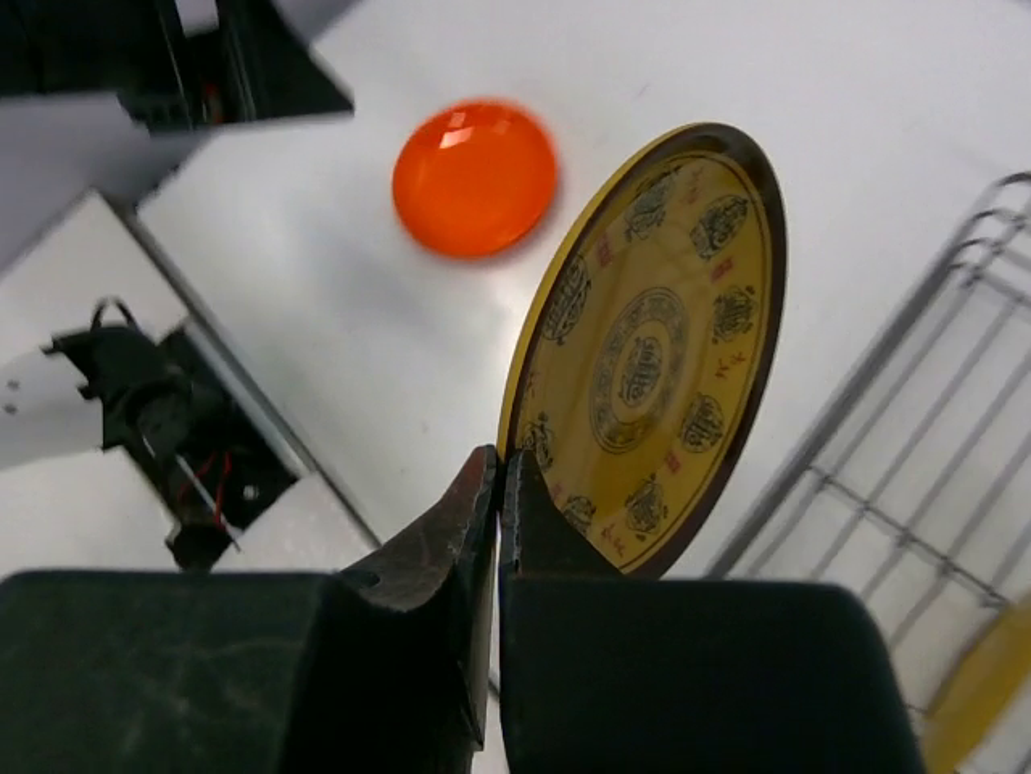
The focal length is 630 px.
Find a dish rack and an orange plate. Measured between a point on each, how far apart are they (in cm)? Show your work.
Dish rack: pixel (902, 468), depth ≈ 46.3 cm
Orange plate: pixel (476, 179), depth ≈ 57.7 cm
Offset across the image ≈ 40.9 cm
Depth offset = 57.7 - 46.3 = 11.4 cm
Total distance = √(offset across the image² + depth offset²) = √(40.9² + 11.4²) = 42.5 cm
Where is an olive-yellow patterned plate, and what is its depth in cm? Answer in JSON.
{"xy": [653, 339], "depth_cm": 19.8}
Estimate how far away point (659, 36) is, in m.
0.586
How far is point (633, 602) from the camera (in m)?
0.033
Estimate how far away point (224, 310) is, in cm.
60.5
